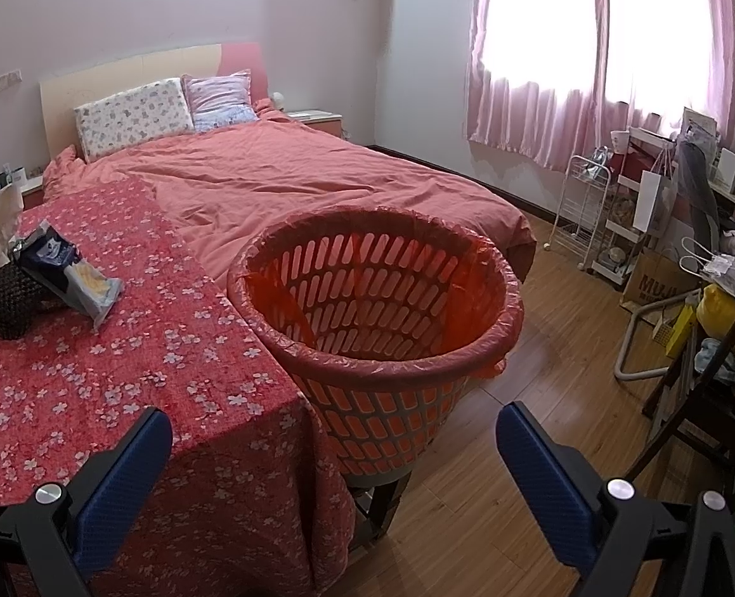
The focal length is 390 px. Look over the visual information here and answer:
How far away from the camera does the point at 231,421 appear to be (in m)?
0.204

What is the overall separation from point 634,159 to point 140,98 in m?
2.622

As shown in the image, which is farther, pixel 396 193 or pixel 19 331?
pixel 396 193

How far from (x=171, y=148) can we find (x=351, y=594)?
1.982 meters

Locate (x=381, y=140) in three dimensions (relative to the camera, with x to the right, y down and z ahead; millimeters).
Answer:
(139, -1397, 3270)

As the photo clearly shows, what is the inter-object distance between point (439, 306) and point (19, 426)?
1.491 ft

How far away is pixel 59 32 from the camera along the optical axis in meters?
1.308

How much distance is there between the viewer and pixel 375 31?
275.4 centimetres

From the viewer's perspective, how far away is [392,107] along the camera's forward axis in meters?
3.030

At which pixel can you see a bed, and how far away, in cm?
(312, 184), 125.5 cm

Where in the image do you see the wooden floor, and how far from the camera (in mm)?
[464, 551], 760 mm

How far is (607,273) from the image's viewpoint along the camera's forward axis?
1784 millimetres

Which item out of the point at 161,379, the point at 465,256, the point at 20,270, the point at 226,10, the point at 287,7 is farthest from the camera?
the point at 287,7

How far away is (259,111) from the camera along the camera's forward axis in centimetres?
226.7

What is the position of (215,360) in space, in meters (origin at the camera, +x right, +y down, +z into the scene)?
(-0.100, 0.041, 0.242)

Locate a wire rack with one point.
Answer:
[591, 215]

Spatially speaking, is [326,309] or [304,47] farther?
[304,47]

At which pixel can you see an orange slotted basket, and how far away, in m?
[375, 323], 0.548 m

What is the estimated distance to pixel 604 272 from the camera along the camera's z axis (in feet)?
5.910

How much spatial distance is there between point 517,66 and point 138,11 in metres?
2.398

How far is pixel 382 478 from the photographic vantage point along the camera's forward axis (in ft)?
1.398
